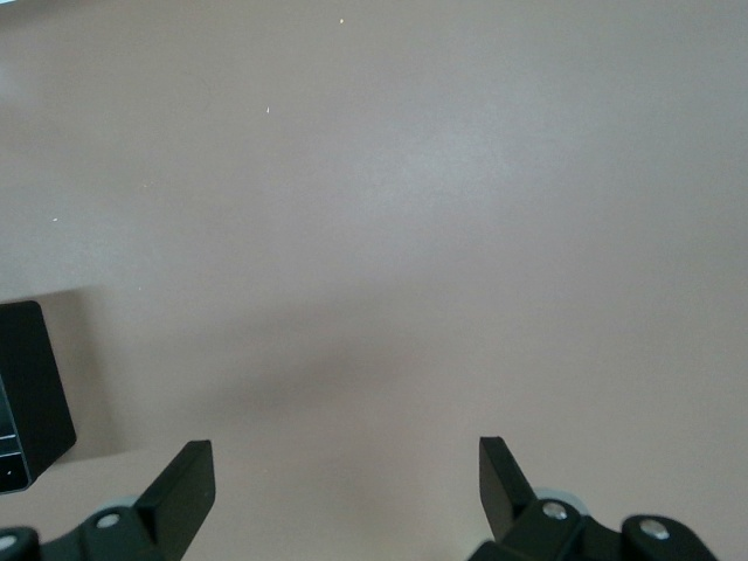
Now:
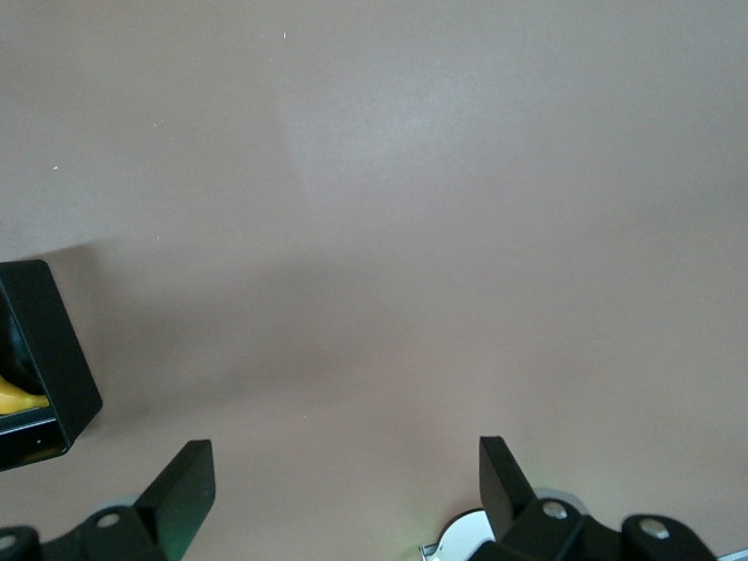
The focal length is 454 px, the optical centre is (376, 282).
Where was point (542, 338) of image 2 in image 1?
[509, 414]
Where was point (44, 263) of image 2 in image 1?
[37, 304]
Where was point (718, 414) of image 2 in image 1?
[701, 512]
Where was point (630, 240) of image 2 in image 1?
[604, 322]
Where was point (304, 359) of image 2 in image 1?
[268, 413]
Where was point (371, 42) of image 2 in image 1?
[348, 119]
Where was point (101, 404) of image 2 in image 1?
[74, 440]
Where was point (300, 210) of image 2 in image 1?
[273, 272]
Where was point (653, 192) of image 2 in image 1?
[630, 275]
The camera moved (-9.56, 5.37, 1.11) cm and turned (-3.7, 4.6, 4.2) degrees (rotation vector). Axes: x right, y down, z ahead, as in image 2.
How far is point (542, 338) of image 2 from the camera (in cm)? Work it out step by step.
In image 1: (509, 414)
Lens distortion: small
With the camera's turn undone = (509, 414) rotated by (3.7, -4.6, -4.2) degrees = (476, 372)
Disparity in x = 476 - 542 = -66 px
Pixels from centre = 476 - 376 = 100 px
Depth = (focal length · move right - pixels from centre · move ahead) / disparity = (454 · (-9.56) - 100 · 1.11) / (-66) = (-4340.24 - 111) / (-66) = -4451.24 / (-66) = 67.4 cm
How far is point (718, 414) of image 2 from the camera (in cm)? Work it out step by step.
In image 1: (701, 512)
Lens distortion: small
With the camera's turn undone = (701, 512) rotated by (3.7, -4.6, -4.2) degrees = (654, 445)
Disparity in x = 654 - 718 = -64 px
Pixels from centre = 654 - 376 = 278 px
Depth = (focal length · move right - pixels from centre · move ahead) / disparity = (454 · (-9.56) - 278 · 1.11) / (-64) = (-4340.24 - 308.58) / (-64) = -4648.82 / (-64) = 72.6 cm
